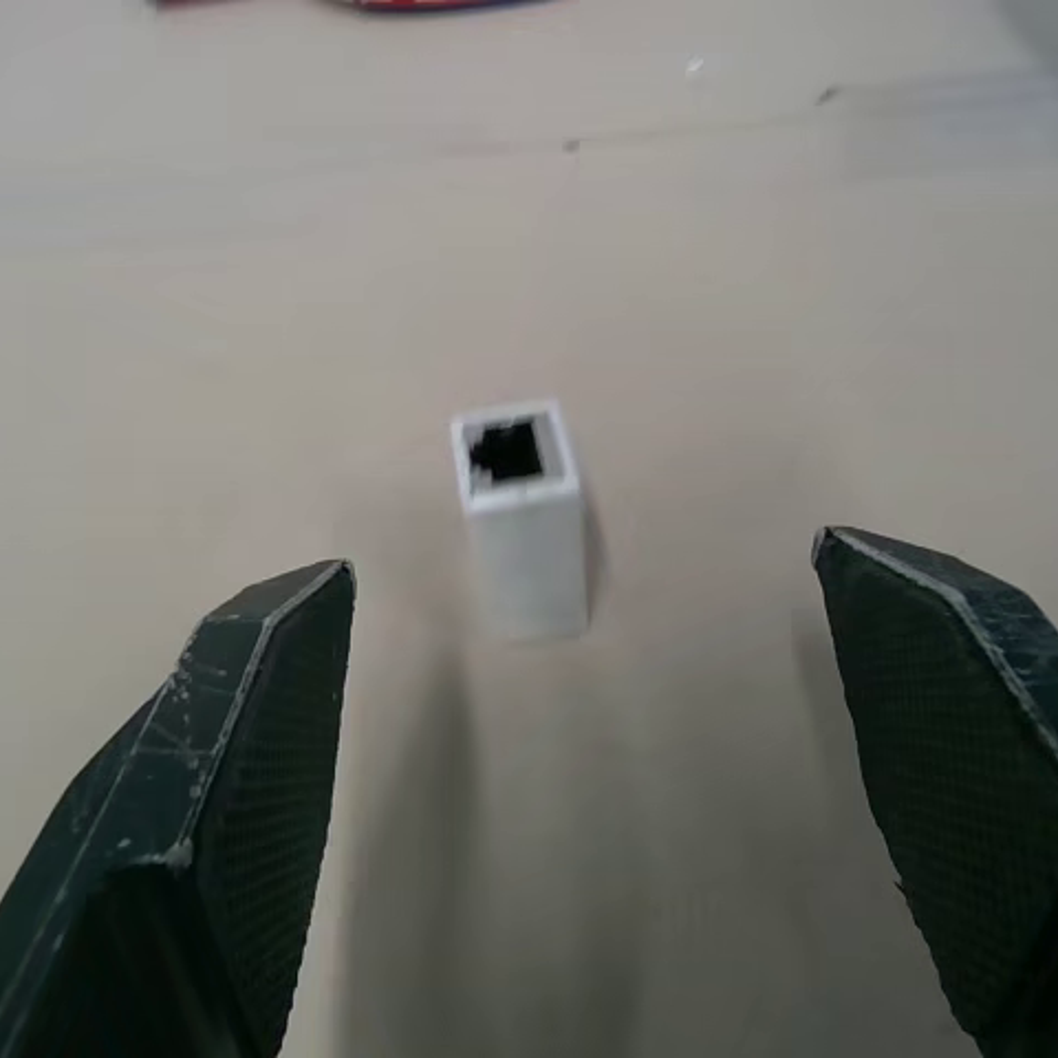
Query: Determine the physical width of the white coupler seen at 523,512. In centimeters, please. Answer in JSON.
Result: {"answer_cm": 1.5}
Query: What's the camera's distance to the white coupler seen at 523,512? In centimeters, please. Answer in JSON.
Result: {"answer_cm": 10.7}
